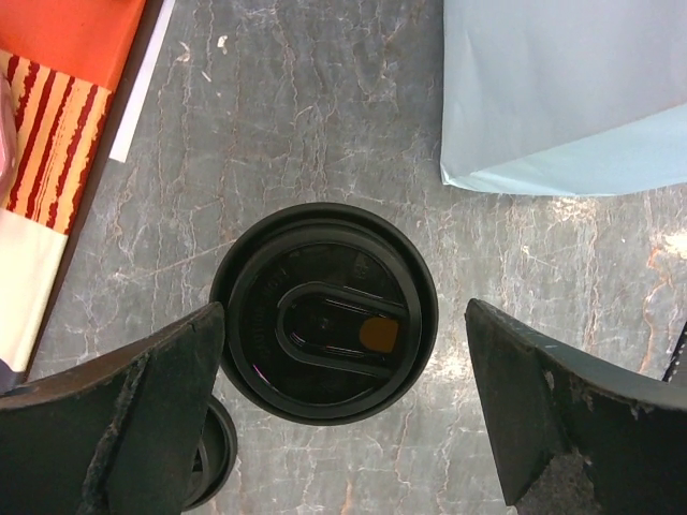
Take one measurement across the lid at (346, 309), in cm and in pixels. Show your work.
Real span ~ 7.8 cm
Edges: (226, 330), (434, 294)
Apparent span = sqrt((434 - 226)**2 + (330 - 294)**2) = 211 px
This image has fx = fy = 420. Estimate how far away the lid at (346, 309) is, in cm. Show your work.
Depth = focal length * real span / apparent span = 420 * 7.8 / 211 = 15.5 cm
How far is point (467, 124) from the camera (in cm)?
20.9
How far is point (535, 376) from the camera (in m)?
0.095
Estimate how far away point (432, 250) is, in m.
0.275
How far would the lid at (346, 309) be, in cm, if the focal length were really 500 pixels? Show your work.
Depth = focal length * real span / apparent span = 500 * 7.8 / 211 = 18.5 cm
